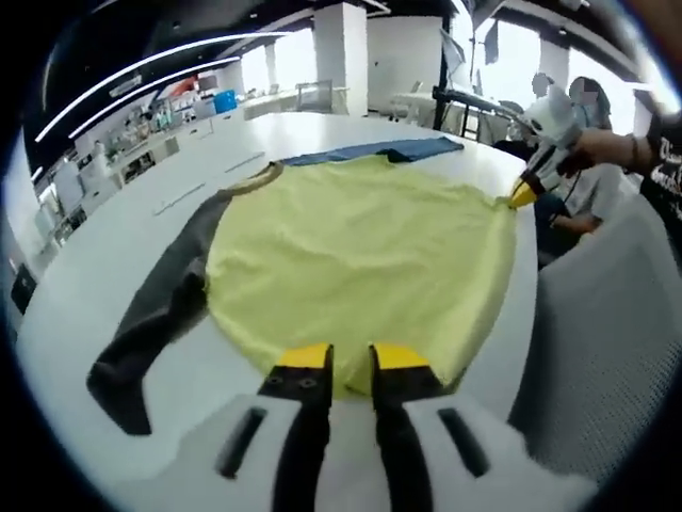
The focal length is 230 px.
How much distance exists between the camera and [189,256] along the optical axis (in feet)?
0.76

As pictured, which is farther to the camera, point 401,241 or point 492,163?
point 492,163

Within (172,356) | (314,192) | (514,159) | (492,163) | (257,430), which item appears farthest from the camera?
(514,159)

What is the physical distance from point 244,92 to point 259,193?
6232mm

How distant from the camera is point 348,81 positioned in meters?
3.35

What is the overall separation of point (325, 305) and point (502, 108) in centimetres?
80.8

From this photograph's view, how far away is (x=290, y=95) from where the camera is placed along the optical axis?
2487mm

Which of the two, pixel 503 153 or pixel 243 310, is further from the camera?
pixel 503 153

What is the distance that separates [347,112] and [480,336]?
4.34 metres

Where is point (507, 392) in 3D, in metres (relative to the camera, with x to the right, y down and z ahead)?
(0.121, 0.106, 0.117)

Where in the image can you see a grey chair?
[607,320]

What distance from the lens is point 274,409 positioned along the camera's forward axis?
0.06m

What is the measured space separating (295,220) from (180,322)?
0.18 metres

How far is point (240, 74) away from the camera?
391.9 cm

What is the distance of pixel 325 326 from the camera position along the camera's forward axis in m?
0.17

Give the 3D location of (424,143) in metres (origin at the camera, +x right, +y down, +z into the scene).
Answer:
(0.185, -0.271, 0.491)

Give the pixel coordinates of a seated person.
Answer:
(581,181)

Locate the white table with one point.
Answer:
(96, 266)

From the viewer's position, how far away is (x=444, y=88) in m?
0.66

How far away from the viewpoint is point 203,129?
1624 millimetres
